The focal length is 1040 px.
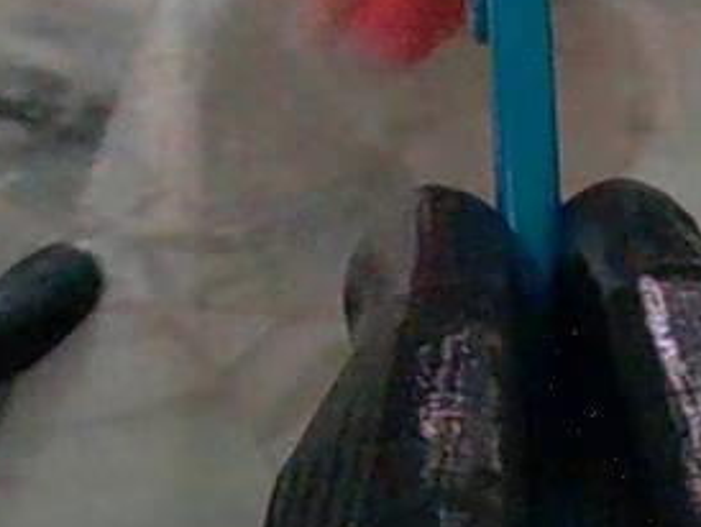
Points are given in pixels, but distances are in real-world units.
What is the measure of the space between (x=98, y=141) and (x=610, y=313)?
823mm

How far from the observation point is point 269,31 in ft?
2.89

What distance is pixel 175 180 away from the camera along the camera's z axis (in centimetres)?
84.4

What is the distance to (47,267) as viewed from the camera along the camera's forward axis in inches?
31.29

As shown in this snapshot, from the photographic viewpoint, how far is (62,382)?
801 mm

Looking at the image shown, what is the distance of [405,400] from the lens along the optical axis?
0.07 m

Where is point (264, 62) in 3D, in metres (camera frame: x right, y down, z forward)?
(-0.072, -0.171, 0.874)

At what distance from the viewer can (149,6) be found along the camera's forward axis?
35.17 inches

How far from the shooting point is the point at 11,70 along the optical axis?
0.88 m

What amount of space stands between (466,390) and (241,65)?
83.3cm

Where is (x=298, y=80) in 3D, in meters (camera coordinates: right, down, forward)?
(-0.044, -0.155, 0.868)

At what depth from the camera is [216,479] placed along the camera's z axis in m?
0.78

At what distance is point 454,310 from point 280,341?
0.74 metres

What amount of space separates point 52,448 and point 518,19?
74.3 centimetres

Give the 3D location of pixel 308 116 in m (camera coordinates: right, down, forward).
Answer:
(-0.035, -0.123, 0.857)

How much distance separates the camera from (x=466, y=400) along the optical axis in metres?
0.06

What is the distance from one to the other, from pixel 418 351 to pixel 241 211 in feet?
2.54
